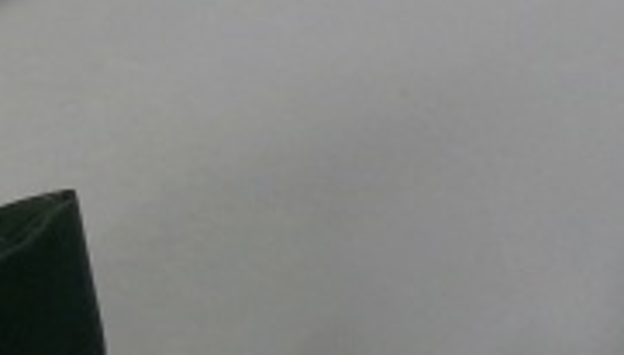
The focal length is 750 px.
Input: quick check: the point at (308, 136) or the point at (539, 249) closer to cam? Answer in a sentence.
Output: Comparing the point at (308, 136) and the point at (539, 249), the smaller distance from the camera belongs to the point at (539, 249).
Input: Quick one: the point at (132, 8) nearer the lens than the point at (556, 280)?
Output: No
Input: What's the straight distance from the point at (422, 136) over to the point at (539, 249)? Answer in a sentence.
Output: The actual distance between the point at (422, 136) and the point at (539, 249) is close to 34 mm.
Input: The point at (422, 136) vs the point at (239, 336), which is nearer the lens? Answer in a sentence.
Output: Of the point at (422, 136) and the point at (239, 336), nearest the camera position is the point at (239, 336).
Input: camera to the point at (456, 253) distance pls
Answer in a sentence.
Output: Relative to the camera, the point at (456, 253) sits at a depth of 133 mm.
